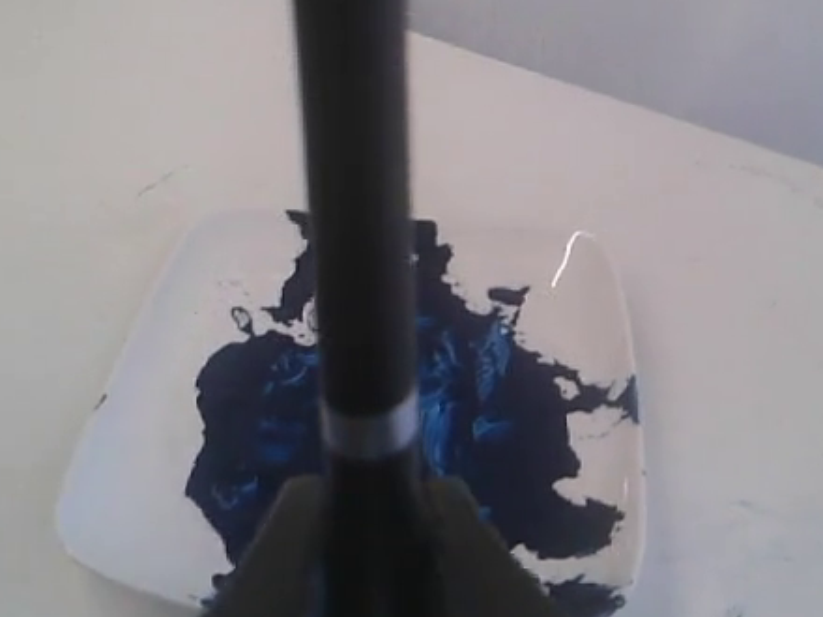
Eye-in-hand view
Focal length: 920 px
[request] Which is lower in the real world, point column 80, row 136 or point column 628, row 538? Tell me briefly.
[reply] Of point column 80, row 136 and point column 628, row 538, point column 80, row 136 is lower.
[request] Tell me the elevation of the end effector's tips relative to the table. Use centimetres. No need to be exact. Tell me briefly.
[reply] The tool tip's height over the table is 22 cm.
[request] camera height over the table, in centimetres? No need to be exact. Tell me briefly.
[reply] The camera is 33 cm above the table.
